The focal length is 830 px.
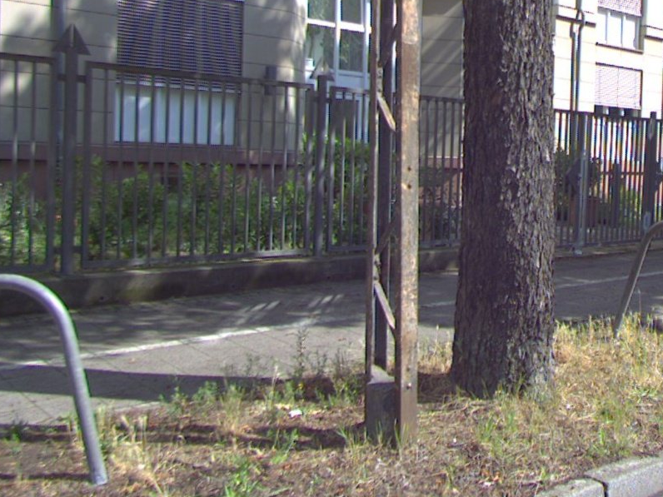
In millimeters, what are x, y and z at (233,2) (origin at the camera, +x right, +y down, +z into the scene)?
(-1664, -4073, 14458)

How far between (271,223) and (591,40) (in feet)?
45.8

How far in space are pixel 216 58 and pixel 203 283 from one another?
729cm

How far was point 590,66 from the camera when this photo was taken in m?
19.8

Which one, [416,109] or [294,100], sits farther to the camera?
[294,100]

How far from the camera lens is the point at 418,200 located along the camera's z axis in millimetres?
3849

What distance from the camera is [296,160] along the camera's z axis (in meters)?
14.6

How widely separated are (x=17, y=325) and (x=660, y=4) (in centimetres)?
1960

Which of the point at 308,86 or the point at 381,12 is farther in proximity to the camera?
the point at 308,86

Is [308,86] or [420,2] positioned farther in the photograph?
[308,86]

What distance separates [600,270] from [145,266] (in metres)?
5.09

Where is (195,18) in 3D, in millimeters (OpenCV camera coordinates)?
(-2221, -3683, 14062)

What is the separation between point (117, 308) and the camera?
7.39 m

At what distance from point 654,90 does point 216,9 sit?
12921 mm

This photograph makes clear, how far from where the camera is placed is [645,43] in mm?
21110

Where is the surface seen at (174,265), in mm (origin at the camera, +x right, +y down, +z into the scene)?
(-1396, 138, 7974)

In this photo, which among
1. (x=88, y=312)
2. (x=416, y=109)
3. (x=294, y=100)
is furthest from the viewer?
(x=294, y=100)

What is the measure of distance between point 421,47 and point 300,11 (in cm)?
1219

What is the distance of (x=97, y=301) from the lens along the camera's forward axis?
7.46 meters

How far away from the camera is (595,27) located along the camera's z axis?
19.8 meters

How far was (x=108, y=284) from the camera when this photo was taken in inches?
295

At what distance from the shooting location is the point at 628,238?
1185cm

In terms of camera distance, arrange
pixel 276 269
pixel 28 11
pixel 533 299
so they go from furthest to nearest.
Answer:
pixel 28 11, pixel 276 269, pixel 533 299
